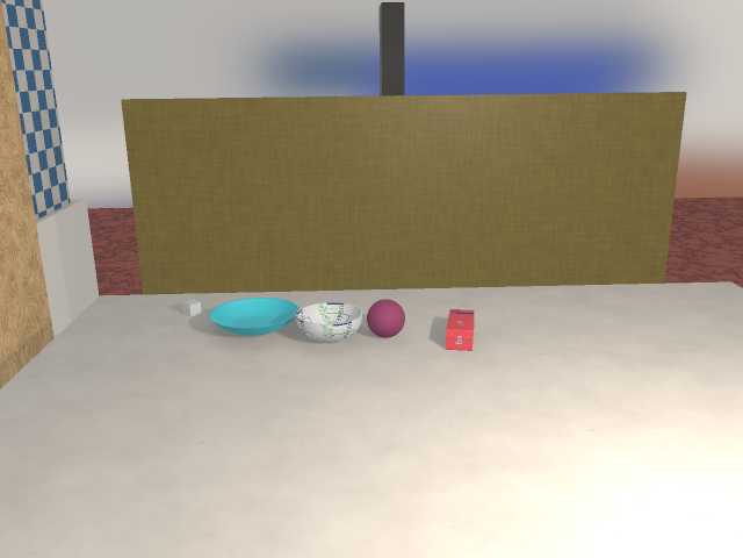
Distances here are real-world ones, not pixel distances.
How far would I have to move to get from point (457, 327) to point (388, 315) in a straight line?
around 100 millimeters
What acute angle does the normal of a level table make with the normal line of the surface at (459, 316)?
around 0°
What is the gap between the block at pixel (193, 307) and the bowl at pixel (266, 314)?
around 52 millimeters
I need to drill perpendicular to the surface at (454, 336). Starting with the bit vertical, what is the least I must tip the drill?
around 89°
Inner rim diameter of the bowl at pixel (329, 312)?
around 92 millimeters
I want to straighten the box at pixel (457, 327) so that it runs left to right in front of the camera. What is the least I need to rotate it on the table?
around 81°
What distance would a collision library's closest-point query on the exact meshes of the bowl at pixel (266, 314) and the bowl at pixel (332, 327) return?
around 9 millimeters
